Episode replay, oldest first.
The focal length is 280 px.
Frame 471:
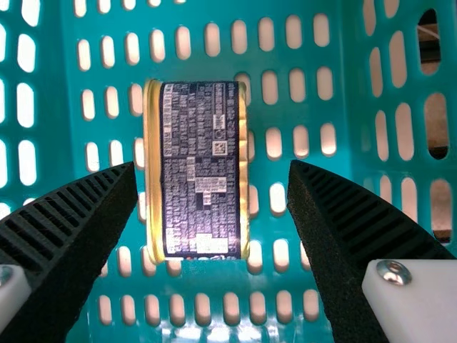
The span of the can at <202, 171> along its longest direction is 88 mm.
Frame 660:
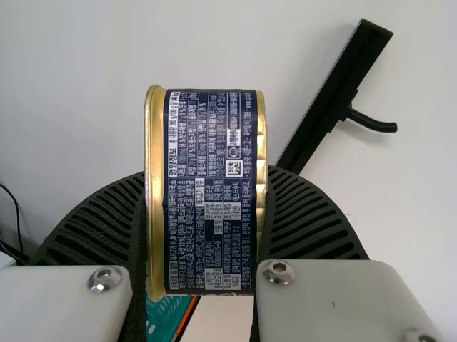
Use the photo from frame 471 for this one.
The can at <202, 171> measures 50 mm across.
